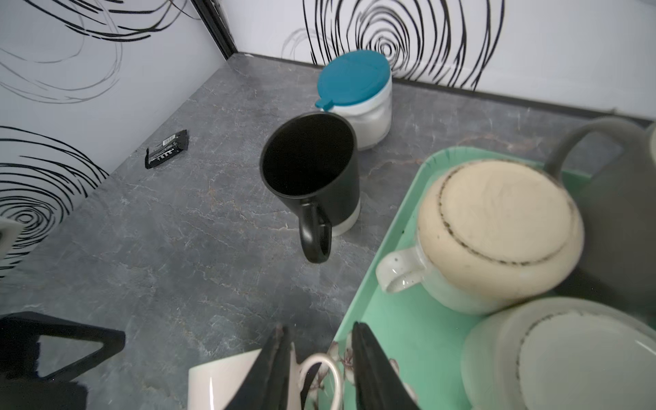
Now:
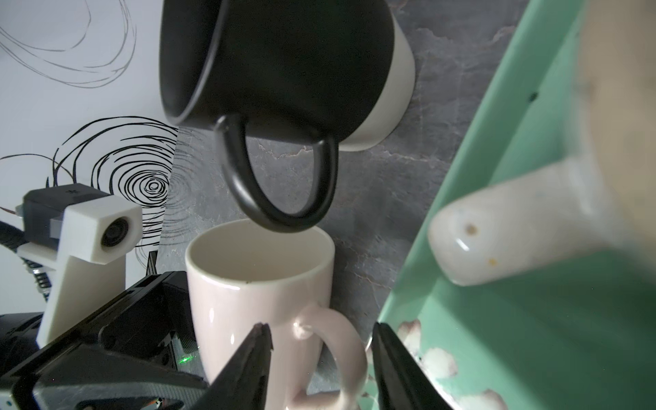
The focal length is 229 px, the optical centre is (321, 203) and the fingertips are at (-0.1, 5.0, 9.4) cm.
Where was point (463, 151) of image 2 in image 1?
[382, 245]
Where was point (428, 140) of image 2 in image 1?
[364, 238]
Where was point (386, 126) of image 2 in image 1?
[346, 227]
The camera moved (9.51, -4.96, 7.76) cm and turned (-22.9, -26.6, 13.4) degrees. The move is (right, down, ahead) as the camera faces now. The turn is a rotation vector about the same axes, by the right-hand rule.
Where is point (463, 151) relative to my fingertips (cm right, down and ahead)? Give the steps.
Match in image 1: (382, 245)
Lens distortion: small
Without the rotation = (382, 245) rotated by (22.9, 26.6, -13.4) degrees = (527, 113)
Shift in x = 527 - 463 = 64 px
Pixels from centre = 527 - 321 = 206 px
Depth = (focal length * move right - pixels from centre * move ahead) / shift = (229 * 9.51 - 206 * 7.76) / 64 = (2177.79 - 1598.56) / 64 = 579.23 / 64 = 9.1 cm
Right of the camera ~ 5.6 cm
Down from the camera ~ -1.9 cm
From the fingertips = (right, down, depth) - fingertips = (5.6, -1.9, 9.1) - (-0.1, 5.0, 9.4) = (5.7, -6.9, -0.3) cm
Is that point where the fingertips would close? no
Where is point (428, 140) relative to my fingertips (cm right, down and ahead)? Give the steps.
Match in image 1: (364, 238)
Lens distortion: small
Without the rotation = (364, 238) rotated by (22.9, 26.6, -13.4) degrees = (497, 111)
Shift in x = 497 - 428 = 69 px
Pixels from centre = 497 - 321 = 176 px
Depth = (focal length * move right - pixels from centre * move ahead) / shift = (229 * 9.51 - 176 * 7.76) / 69 = (2177.79 - 1365.76) / 69 = 812.03 / 69 = 11.8 cm
Right of the camera ~ 5.5 cm
Down from the camera ~ -3.0 cm
From the fingertips = (right, down, depth) - fingertips = (5.5, -3.0, 11.8) - (-0.1, 5.0, 9.4) = (5.6, -8.0, 2.4) cm
Is that point where the fingertips would close? no
